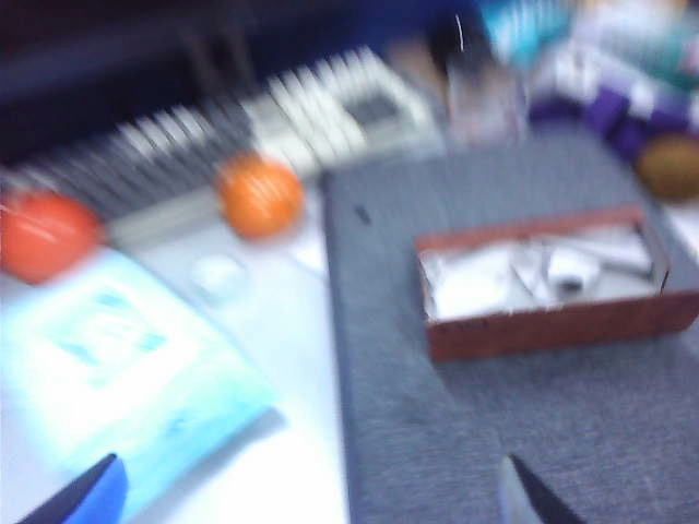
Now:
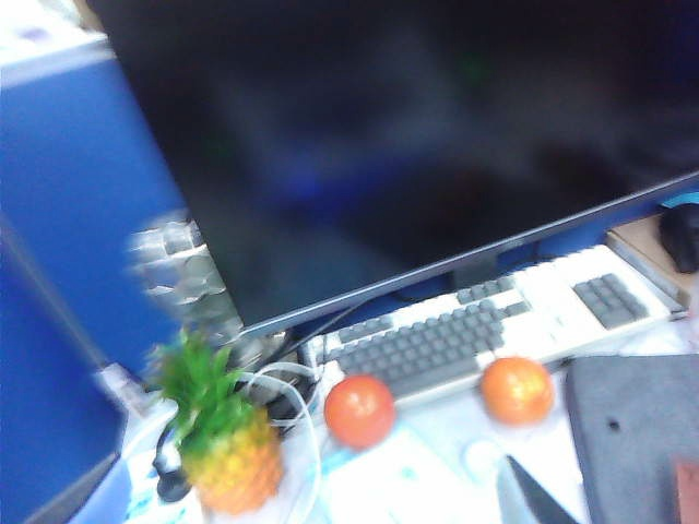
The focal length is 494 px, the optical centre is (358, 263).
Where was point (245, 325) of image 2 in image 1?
out of view
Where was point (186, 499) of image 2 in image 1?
out of view
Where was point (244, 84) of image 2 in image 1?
out of view
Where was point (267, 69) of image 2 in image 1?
out of view
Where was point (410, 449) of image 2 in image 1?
[119, 274]
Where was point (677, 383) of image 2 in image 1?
[432, 172]
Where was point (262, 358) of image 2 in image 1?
out of view
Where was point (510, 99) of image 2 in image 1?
out of view
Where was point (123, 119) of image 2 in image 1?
out of view
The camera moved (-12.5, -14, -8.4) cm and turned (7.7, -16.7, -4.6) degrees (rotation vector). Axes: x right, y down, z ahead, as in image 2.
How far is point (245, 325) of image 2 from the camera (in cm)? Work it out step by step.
Same point in image 1: out of view, so can't triangulate
Depth by eye ≈ 51.1 cm
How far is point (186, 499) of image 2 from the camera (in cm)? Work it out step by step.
Same point in image 1: out of view, so can't triangulate
Depth by eye ≈ 54.5 cm
